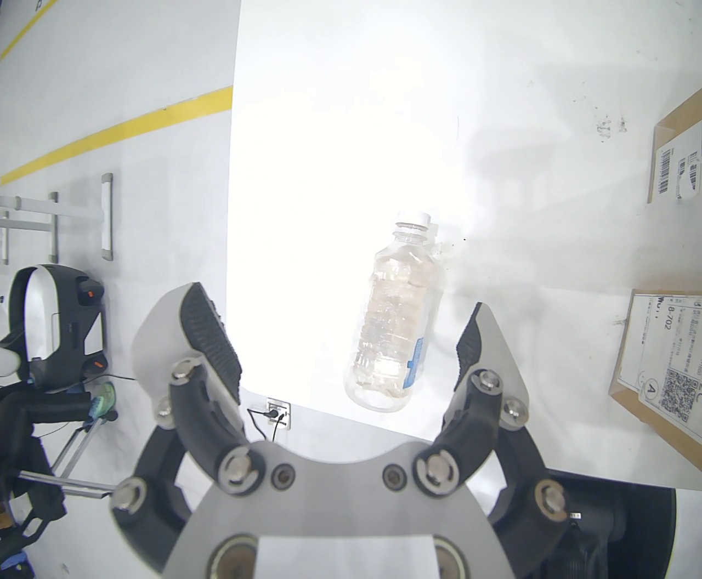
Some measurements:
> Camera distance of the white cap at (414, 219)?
25.9 cm.
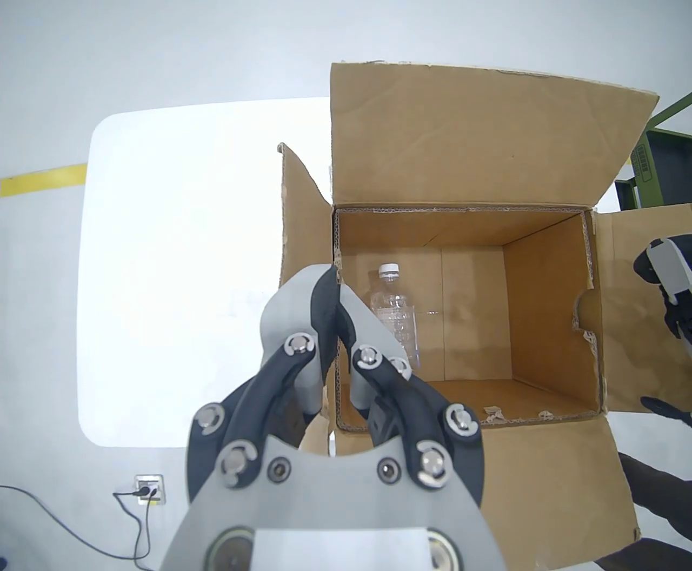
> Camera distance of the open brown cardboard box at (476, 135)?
23.0 cm.
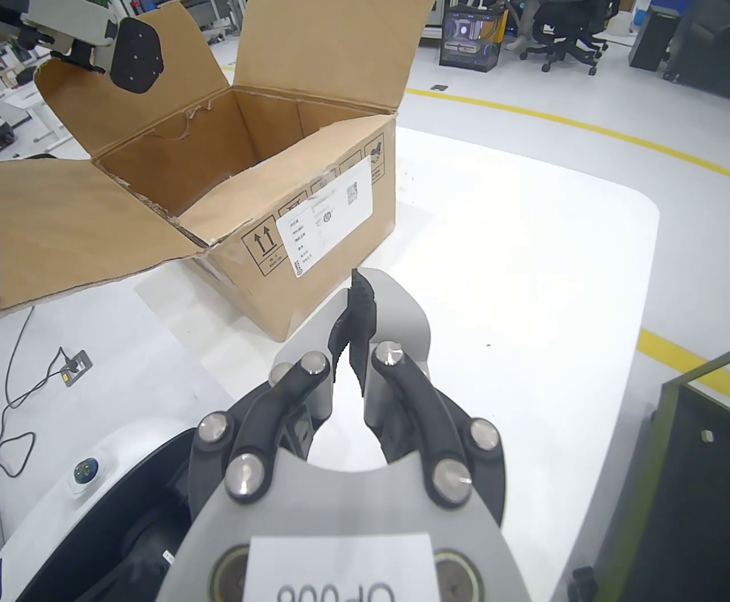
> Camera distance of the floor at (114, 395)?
95.3 cm.
